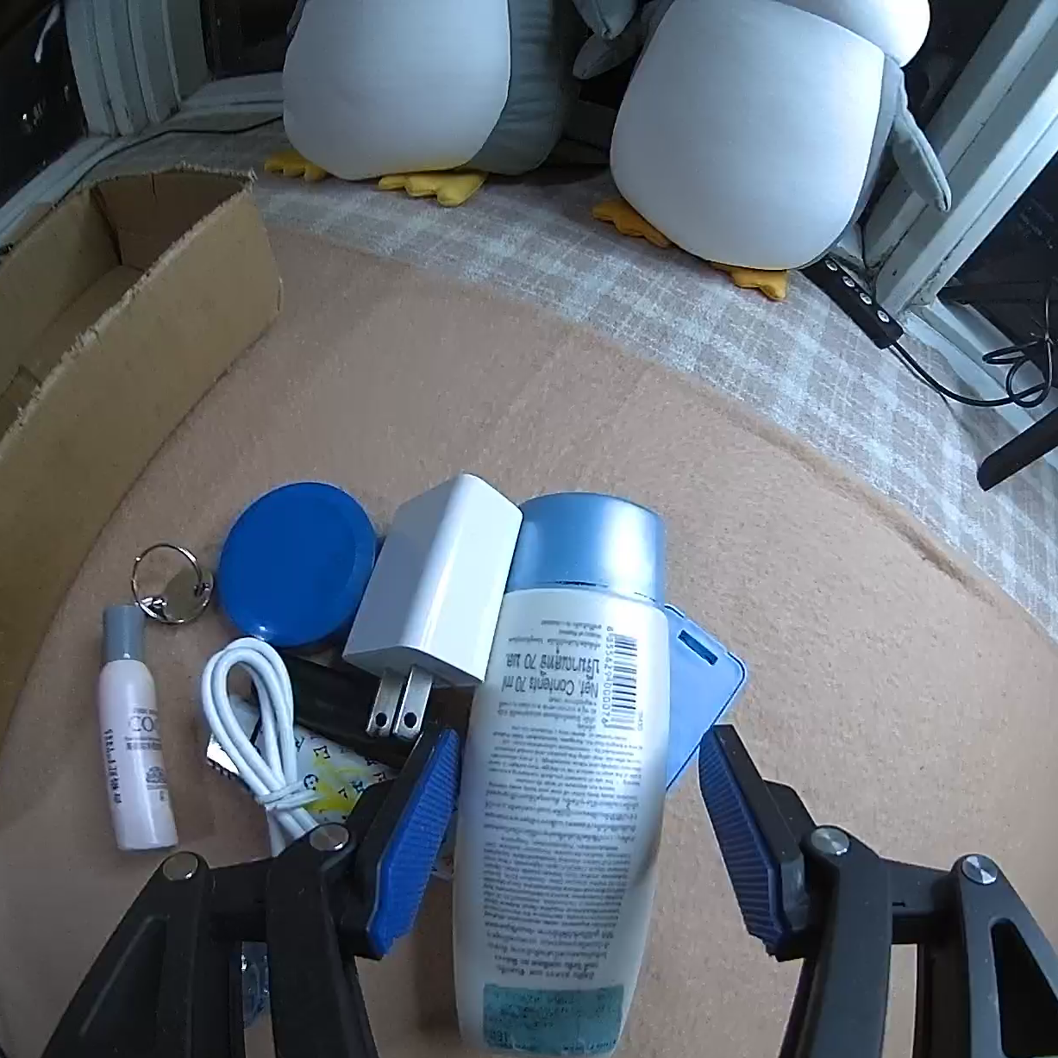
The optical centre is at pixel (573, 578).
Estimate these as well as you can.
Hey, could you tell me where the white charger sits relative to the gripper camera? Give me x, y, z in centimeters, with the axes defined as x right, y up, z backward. (-3.1, 0.1, -11.2)
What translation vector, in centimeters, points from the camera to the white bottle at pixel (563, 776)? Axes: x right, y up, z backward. (-0.3, -3.7, -10.7)
